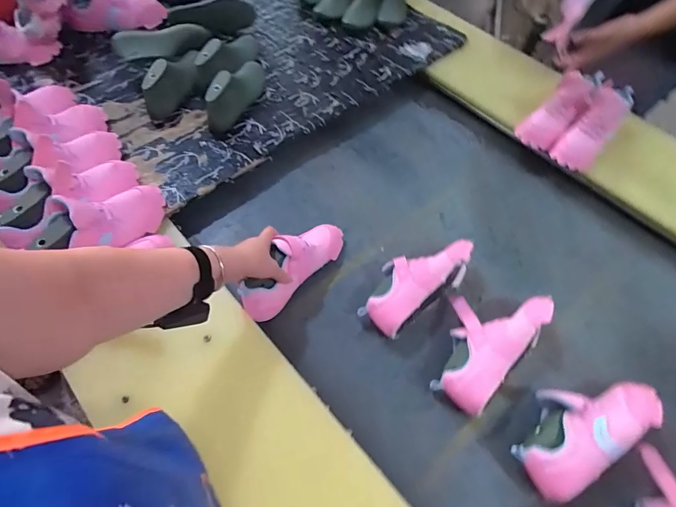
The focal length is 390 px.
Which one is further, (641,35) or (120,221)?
(641,35)

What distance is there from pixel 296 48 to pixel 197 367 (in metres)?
0.83

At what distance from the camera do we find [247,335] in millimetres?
652

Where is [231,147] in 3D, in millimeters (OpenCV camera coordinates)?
(-231, -228, 848)

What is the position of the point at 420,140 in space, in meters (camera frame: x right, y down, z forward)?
(0.206, -0.282, 0.981)

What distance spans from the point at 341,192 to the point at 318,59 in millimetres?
396

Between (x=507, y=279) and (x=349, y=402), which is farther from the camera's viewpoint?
(x=507, y=279)

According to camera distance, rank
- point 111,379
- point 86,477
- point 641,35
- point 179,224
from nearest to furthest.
point 86,477, point 111,379, point 179,224, point 641,35

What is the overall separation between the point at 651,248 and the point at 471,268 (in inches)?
16.59

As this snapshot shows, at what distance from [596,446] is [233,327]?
0.57 meters

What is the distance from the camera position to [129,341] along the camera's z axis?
0.62 m

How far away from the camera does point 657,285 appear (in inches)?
32.04

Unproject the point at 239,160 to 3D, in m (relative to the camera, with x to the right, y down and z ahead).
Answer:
(-0.208, -0.197, 0.827)

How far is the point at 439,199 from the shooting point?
0.88 metres

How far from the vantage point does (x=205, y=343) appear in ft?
2.10

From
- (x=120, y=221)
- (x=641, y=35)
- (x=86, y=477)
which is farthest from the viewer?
(x=641, y=35)

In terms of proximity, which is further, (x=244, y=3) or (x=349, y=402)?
(x=244, y=3)

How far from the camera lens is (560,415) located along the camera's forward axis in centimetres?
59.0

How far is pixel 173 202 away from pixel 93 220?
0.15 m

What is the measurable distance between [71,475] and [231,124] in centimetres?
78.8

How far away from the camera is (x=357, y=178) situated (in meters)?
0.92

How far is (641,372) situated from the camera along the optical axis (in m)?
0.71

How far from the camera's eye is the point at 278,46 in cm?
102.8
